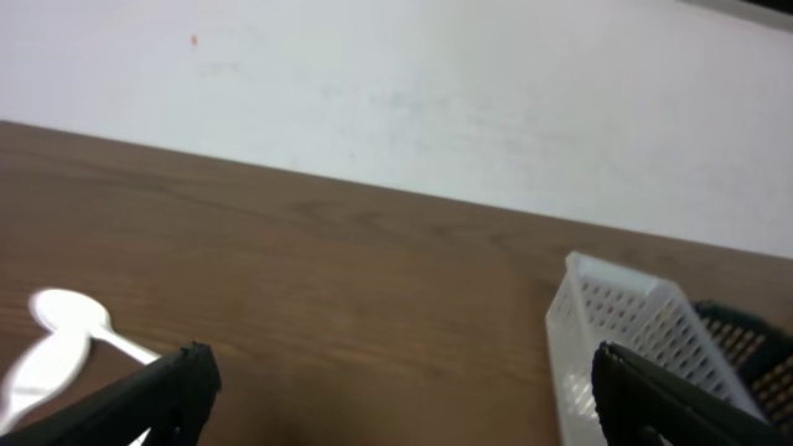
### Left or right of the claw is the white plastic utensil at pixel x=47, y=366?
Left

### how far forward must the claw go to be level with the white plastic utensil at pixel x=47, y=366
0.147 meters

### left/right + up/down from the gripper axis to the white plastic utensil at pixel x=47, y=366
Left 0.261 meters / down 0.153 meters

